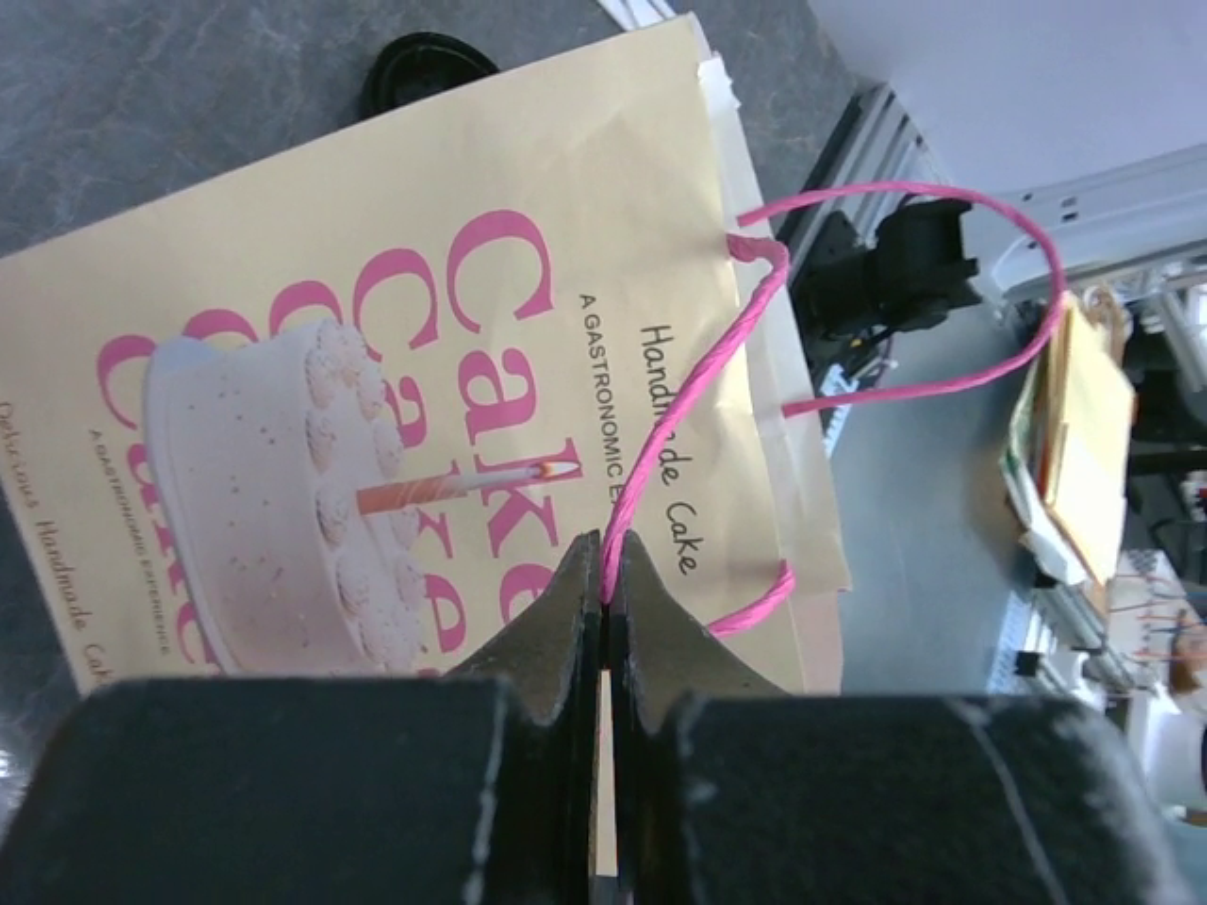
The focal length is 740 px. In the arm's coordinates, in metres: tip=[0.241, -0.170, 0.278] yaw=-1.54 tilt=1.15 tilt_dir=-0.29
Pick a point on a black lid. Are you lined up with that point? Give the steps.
Black lid: pixel (425, 65)
Going straight down, the gripper lands at: (475, 555)
Error right in the picture: about 0.041 m (measured in the arm's xy plane; from this camera angle, the point appears left of the landing spot)
Error up in the picture: about 0.277 m
Picture right, in the arm's axes = (cos(yaw), sin(yaw)) = (cos(-1.54), sin(-1.54)) = (0.031, -1.000)
Picture up, in the arm's axes = (-sin(yaw), cos(yaw)) = (1.000, 0.031)
Move = error right * picture right + error up * picture up = 0.041 * (0.031, -1.000) + 0.277 * (1.000, 0.031) = (0.278, -0.032) m
Target = tip + move = (0.241, -0.170) + (0.278, -0.032) = (0.519, -0.202) m
Distance to move = sqrt(0.278^2 + (-0.032)^2) = 0.280 m
Lined up (within 0.02 m)? 0.280 >= 0.02, so no
